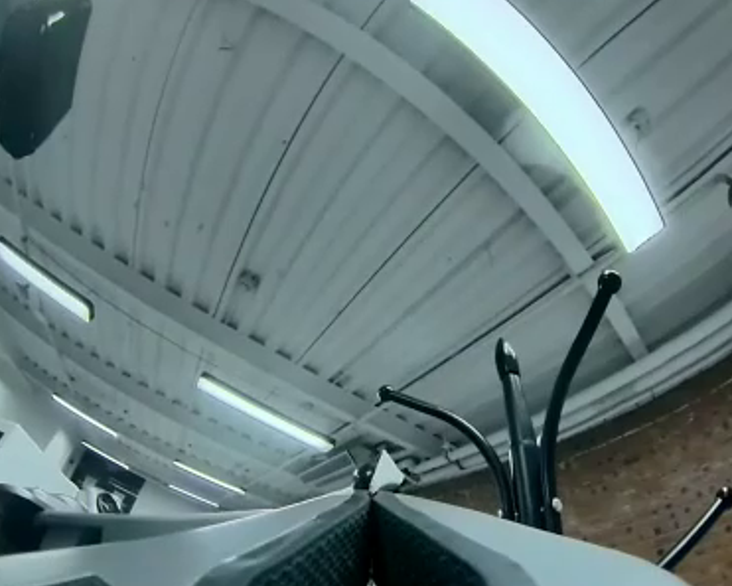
How far does the point at 519,344 lie from the point of view of this shot? Answer: 1.79 m.
Assess if the point at 644,421 is at a larger distance from the camera than the point at 632,184. Answer: Yes.
Let me know the depth of the point at 433,125. Answer: 1.20 m.
Say the depth of the point at 375,437. Answer: 2.75 m.
